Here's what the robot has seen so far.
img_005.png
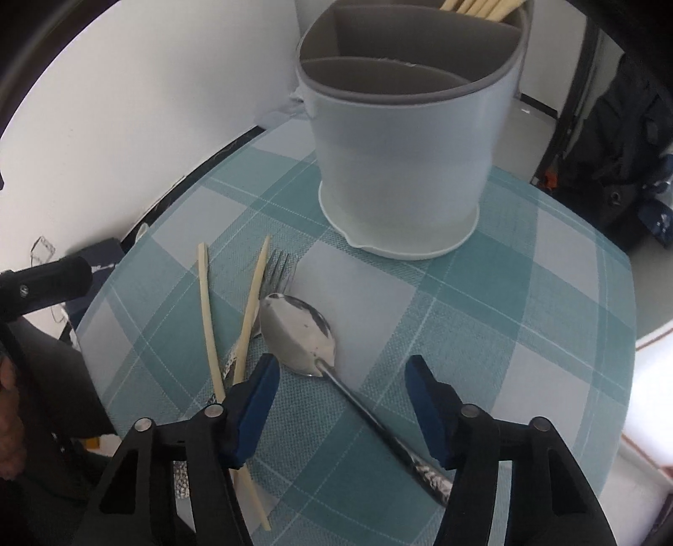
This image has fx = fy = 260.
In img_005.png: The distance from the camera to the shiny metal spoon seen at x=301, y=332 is 5 inches.
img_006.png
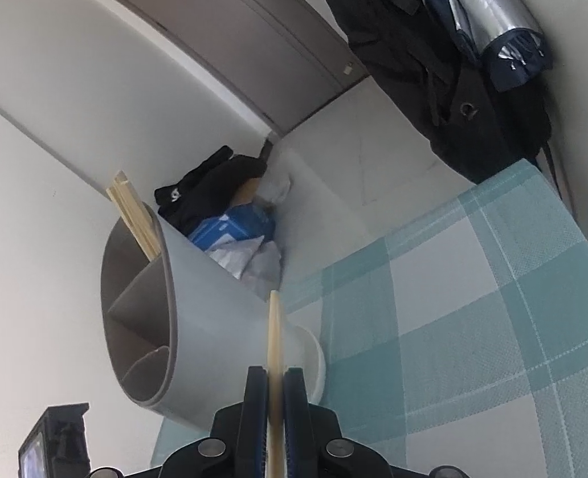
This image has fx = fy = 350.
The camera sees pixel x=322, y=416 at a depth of 4 inches.
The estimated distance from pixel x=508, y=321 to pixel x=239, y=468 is 7 inches.
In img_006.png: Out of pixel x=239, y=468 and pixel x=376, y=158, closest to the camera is pixel x=239, y=468.
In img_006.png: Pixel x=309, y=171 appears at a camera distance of 69 inches.
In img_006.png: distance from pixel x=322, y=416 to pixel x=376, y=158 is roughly 54 inches
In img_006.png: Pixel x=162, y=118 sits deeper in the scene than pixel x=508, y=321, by 64 inches.
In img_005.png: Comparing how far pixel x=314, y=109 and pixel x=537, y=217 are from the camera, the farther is pixel x=537, y=217.
